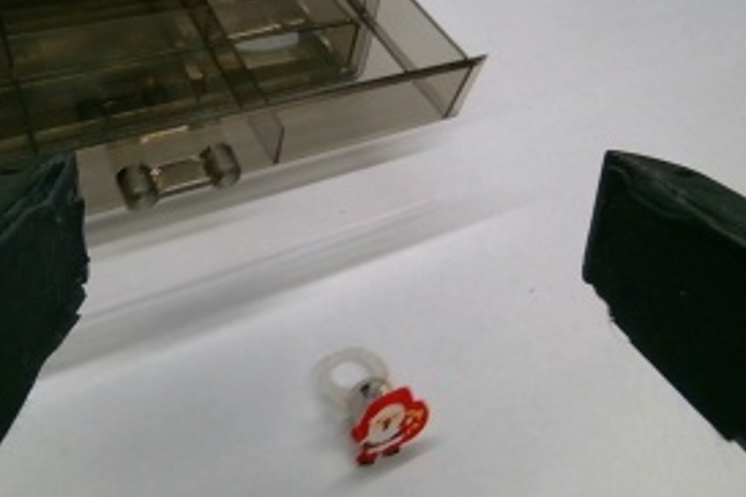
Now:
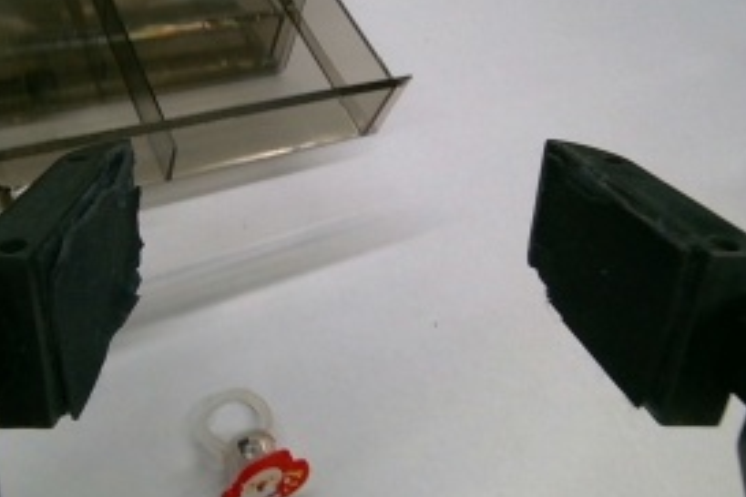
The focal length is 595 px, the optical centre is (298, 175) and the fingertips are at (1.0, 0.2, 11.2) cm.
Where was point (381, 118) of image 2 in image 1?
[460, 100]
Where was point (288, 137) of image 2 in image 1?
[374, 127]
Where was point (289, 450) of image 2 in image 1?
[409, 389]
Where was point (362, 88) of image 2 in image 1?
[439, 69]
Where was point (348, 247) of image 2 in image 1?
[440, 225]
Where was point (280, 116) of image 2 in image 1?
[364, 106]
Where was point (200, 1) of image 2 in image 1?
[285, 14]
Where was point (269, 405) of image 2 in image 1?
[383, 359]
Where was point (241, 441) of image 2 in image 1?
[363, 386]
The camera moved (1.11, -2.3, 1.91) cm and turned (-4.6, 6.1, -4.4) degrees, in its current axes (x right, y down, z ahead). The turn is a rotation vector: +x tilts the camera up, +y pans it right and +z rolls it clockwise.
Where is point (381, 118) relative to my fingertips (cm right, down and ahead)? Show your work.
Same point in image 1: (460, 100)
Lens distortion: small
With the camera's turn undone = (460, 100) rotated by (4.6, -6.1, 4.4) degrees = (402, 63)
Shift in y = 63 − 118 = -55 px
Pixels from centre = 63 − 175 = -112 px
Depth = (focal length × move down − pixels from centre × move ahead) ÷ shift = (595 × (-2.3) − (-112) × 1.91) ÷ (-55) = (-1368.5 − (-213.92)) ÷ (-55) = -1154.58 ÷ (-55) = 21.0 cm
Right of the camera = (x − centre x) × depth ÷ focal length = (381 − 298) × 21.0 ÷ 595 = 2.9 cm
Down from the camera = (y − centre y) × depth ÷ focal length = (118 − 175) × 21.0 ÷ 595 = -2.0 cm
From the fingertips = (right, down, depth) − fingertips = (2.9, -2.0, 21.0) − (1.0, 0.2, 11.2) = (1.9, -2.2, 9.8) cm
If I closed now, would that point be between the fingertips? no
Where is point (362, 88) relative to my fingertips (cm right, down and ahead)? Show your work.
Same point in image 1: (439, 69)
Lens distortion: small
With the camera's turn undone = (439, 69) rotated by (4.6, -6.1, 4.4) degrees = (385, 30)
Shift in y = 30 − 88 = -58 px
Pixels from centre = 30 − 175 = -145 px
Depth = (focal length × move down − pixels from centre × move ahead) ÷ shift = (595 × (-2.3) − (-145) × 1.91) ÷ (-58) = (-1368.5 − (-276.95)) ÷ (-58) = -1091.55 ÷ (-58) = 18.8 cm
Right of the camera = (x − centre x) × depth ÷ focal length = (362 − 298) × 18.8 ÷ 595 = 2.0 cm
Down from the camera = (y − centre y) × depth ÷ focal length = (88 − 175) × 18.8 ÷ 595 = -2.7 cm
From the fingertips = (right, down, depth) − fingertips = (2.0, -2.7, 18.8) − (1.0, 0.2, 11.2) = (1.0, -2.9, 7.6) cm
If I closed now, would that point be between the fingertips? no
